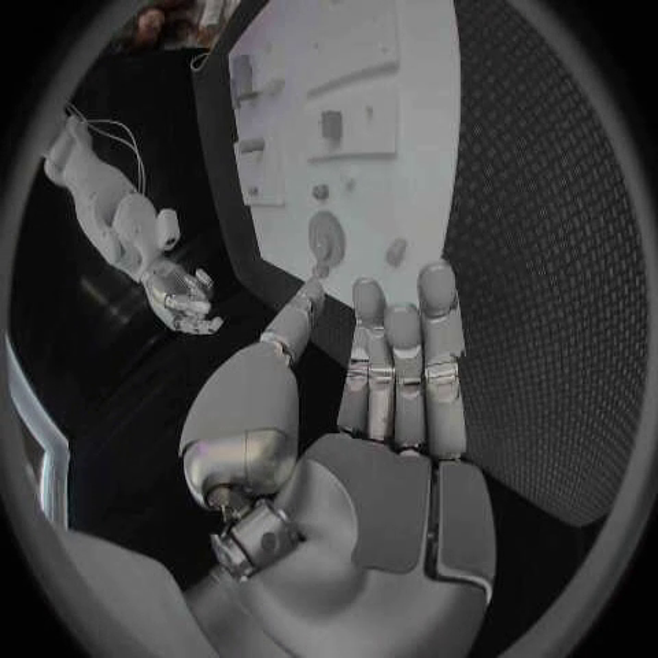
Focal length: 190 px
Input: Quick one: depth of the point at x=416, y=254 (cm)? No need to be exact.
Output: 17cm from the camera.
Input: In this picture, how far from the camera is the point at x=473, y=239 (cm)? No need to be exact.
Output: Somewhere near 12cm.
Input: The point at x=230, y=318 — depth (cm)? No need to be exact.
Output: Looks like 105cm.
Input: Seen from the camera, which is farther off, the point at x=189, y=383 or the point at x=315, y=174?
Output: I think the point at x=189, y=383.
Input: Which one is more distant from the lens: the point at x=273, y=124 or the point at x=325, y=342?
Output: It would be the point at x=325, y=342.
Input: How far is the point at x=315, y=174 located from the point at x=473, y=239 (cm)? No need to be exact.
Output: About 19cm apart.
